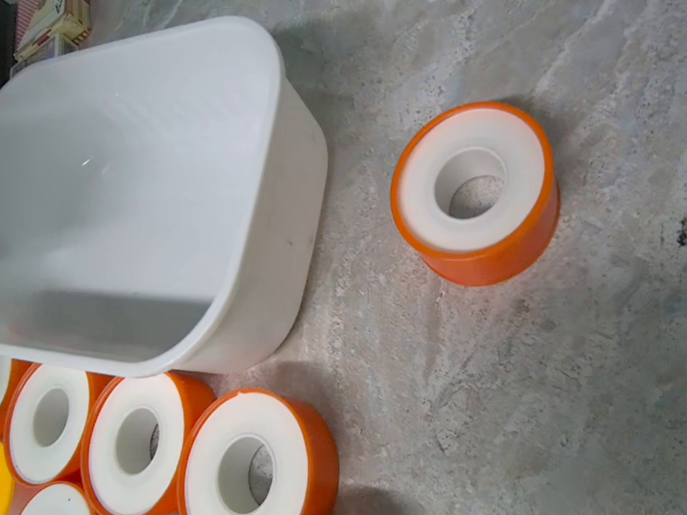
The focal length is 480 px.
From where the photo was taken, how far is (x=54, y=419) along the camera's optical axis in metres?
0.294

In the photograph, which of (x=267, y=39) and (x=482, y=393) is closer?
(x=482, y=393)

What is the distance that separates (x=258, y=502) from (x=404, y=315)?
110 millimetres

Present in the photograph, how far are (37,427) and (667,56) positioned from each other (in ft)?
1.203

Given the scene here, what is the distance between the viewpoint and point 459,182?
22.6 cm

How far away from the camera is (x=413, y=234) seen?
206 millimetres

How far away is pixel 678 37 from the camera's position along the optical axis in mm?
204

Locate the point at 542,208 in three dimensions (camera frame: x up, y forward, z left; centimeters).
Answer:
(1.7, 18.3, -7.7)

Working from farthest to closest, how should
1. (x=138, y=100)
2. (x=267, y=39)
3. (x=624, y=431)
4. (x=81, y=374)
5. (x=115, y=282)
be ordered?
(x=115, y=282) > (x=138, y=100) > (x=81, y=374) > (x=267, y=39) > (x=624, y=431)

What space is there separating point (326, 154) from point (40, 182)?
0.223 meters

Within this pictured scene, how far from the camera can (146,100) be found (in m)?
0.298

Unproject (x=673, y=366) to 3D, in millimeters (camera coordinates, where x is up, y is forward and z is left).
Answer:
(-37, 164, -121)

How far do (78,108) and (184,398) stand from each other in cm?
18.8

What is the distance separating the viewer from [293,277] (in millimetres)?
238

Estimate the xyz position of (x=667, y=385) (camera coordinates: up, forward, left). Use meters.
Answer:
(-0.043, 0.162, -0.118)

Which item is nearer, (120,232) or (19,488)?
(19,488)

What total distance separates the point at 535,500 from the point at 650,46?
7.29 inches

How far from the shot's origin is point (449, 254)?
7.63 inches

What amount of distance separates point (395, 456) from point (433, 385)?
0.033 meters

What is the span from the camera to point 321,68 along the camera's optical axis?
0.300m

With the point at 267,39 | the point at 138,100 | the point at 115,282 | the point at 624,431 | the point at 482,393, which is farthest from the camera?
the point at 115,282

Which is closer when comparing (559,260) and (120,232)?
(559,260)

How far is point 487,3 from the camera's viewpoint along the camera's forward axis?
25.8 centimetres
